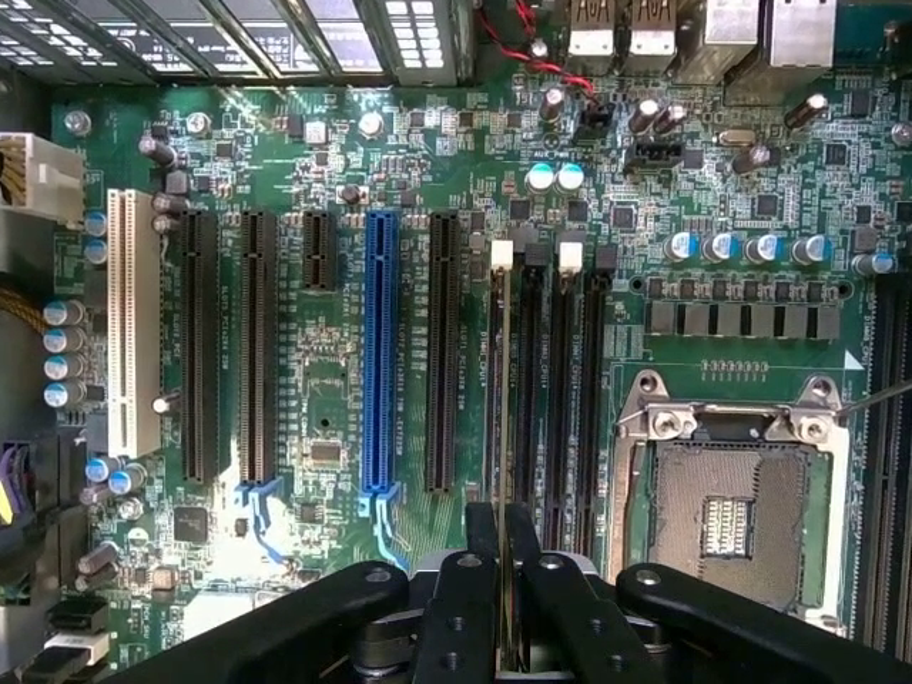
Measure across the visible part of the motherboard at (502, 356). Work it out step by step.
Physical size ≈ 26.9 cm
Edge pixels: (59, 376), (872, 340)
Size in the image = √((872 − 59)² + (376 − 340)²) = 814 px
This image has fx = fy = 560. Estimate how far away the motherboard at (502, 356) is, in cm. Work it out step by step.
Depth = focal length × physical size / size in the image = 560 × 26.9 / 814 = 18.5 cm
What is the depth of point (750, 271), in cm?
18.1
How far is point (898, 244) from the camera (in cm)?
17.8
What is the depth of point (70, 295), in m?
0.19
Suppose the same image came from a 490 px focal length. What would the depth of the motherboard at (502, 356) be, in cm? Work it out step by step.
Depth = focal length × physical size / size in the image = 490 × 26.9 / 814 = 16.2 cm
